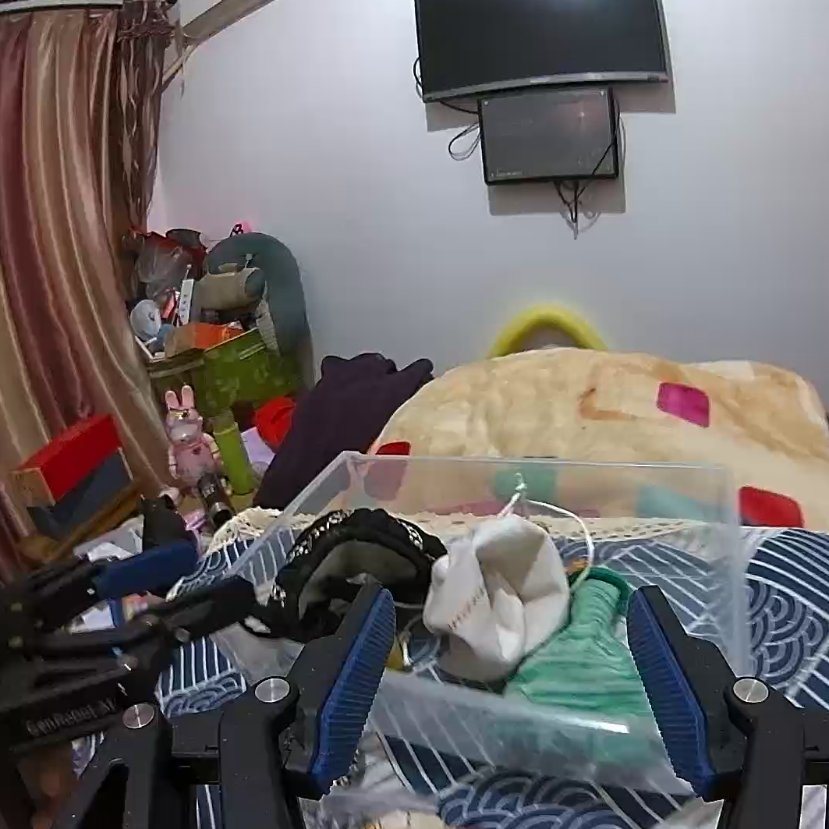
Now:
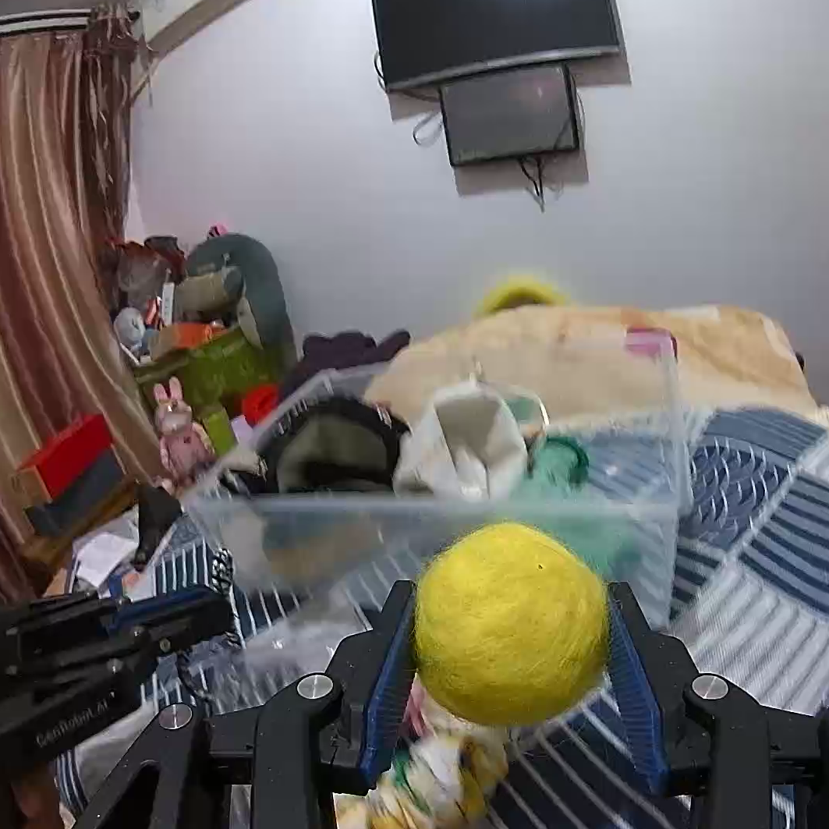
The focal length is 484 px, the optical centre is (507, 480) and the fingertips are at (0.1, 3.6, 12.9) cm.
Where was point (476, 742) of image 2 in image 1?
out of view
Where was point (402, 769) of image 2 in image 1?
out of view
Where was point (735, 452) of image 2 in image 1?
[781, 595]
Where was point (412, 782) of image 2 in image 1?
out of view
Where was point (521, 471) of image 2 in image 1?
[560, 611]
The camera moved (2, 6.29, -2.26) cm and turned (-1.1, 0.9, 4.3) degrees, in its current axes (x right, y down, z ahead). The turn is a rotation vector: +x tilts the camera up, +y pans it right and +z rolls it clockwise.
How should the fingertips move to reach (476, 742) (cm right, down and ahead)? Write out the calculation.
Same point in image 1: out of view, so can't triangulate
Depth by eye ~ 14.6 cm
Right of the camera ~ -1.0 cm
Down from the camera ~ 8.8 cm
Offset = (right, down, depth) - fingertips = (-1.0, 8.8, 14.6) - (0.1, 3.6, 12.9) = (-1.1, 5.2, 1.7) cm
Between the fingers? no
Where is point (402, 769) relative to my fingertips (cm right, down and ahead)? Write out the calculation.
Same point in image 1: out of view, so can't triangulate
Depth by eye ~ 14.0 cm
Right of the camera ~ -3.6 cm
Down from the camera ~ 9.8 cm
Offset = (right, down, depth) - fingertips = (-3.6, 9.8, 14.0) - (0.1, 3.6, 12.9) = (-3.7, 6.2, 1.1) cm
Between the fingers? no
